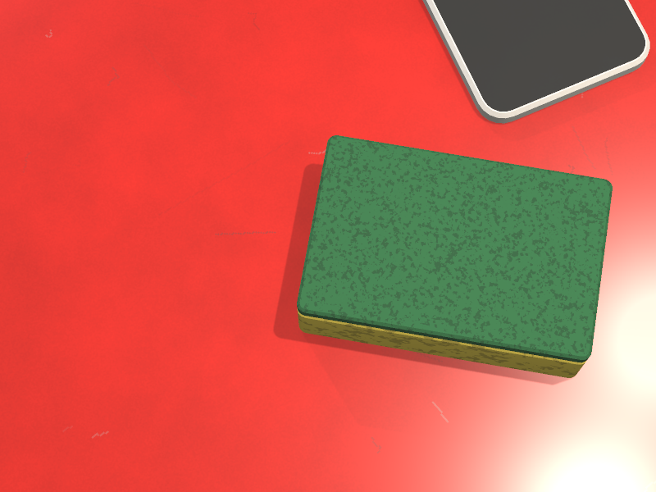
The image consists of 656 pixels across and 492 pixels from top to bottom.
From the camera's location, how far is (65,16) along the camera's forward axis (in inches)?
22.17

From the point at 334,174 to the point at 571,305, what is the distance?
9.4cm

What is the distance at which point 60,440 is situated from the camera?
51.4 centimetres

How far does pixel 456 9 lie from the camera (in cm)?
55.4

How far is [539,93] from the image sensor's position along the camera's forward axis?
54.4cm

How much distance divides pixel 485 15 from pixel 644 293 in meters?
0.121

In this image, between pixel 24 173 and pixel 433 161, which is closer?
pixel 433 161

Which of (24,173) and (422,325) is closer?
(422,325)

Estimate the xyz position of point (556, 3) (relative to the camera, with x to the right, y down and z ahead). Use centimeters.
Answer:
(8.7, -9.2, 55.5)

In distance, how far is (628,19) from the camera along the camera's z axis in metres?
0.552

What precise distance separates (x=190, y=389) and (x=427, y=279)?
0.095m

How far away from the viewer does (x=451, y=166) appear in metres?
0.510

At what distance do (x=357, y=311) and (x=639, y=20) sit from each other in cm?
16.4

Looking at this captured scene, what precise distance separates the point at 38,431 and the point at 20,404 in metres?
0.012

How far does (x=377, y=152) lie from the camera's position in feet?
1.678

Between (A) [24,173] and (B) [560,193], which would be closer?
(B) [560,193]

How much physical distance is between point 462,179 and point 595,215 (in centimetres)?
4.7

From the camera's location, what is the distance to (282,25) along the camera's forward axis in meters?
0.562

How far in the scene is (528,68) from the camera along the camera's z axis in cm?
54.7

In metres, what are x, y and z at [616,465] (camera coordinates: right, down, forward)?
(0.101, 0.077, 0.511)

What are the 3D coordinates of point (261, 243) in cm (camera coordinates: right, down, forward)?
(-2.5, -0.1, 53.5)
